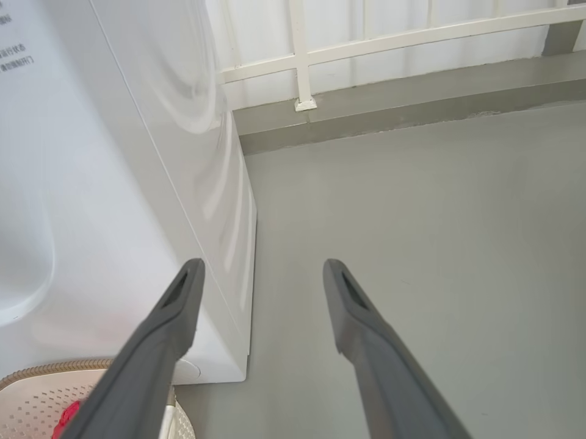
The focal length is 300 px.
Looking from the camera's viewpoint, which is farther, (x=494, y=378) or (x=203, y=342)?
(x=494, y=378)

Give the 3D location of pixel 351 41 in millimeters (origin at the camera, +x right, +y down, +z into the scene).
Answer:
(188, -584, 997)

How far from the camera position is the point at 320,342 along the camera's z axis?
49.4cm

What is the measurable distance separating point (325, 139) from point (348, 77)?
300mm

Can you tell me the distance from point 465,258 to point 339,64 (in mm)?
813

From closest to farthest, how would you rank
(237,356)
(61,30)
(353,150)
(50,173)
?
(61,30) < (50,173) < (237,356) < (353,150)

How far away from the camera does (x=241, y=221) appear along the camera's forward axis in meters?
0.55

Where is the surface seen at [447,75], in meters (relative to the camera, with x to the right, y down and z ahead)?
(0.524, -0.496, 1.084)

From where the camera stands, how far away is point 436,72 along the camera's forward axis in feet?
3.64

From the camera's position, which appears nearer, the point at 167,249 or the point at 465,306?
the point at 167,249

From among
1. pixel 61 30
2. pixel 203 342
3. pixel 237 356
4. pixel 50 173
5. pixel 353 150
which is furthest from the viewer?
pixel 353 150

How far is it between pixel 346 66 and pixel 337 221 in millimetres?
681

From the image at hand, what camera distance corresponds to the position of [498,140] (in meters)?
0.86

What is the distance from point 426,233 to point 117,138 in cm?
60.8

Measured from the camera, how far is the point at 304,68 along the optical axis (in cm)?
97.2

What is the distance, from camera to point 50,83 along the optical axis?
0.507 ft

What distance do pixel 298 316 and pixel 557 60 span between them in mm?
1188

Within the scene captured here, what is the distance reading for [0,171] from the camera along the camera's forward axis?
20.3cm

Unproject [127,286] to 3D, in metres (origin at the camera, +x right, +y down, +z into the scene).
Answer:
(-0.163, 0.067, 0.276)

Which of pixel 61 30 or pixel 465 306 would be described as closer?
pixel 61 30

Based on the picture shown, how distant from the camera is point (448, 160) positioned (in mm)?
821

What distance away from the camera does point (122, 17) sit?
8.05 inches

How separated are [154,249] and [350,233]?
19.38 inches
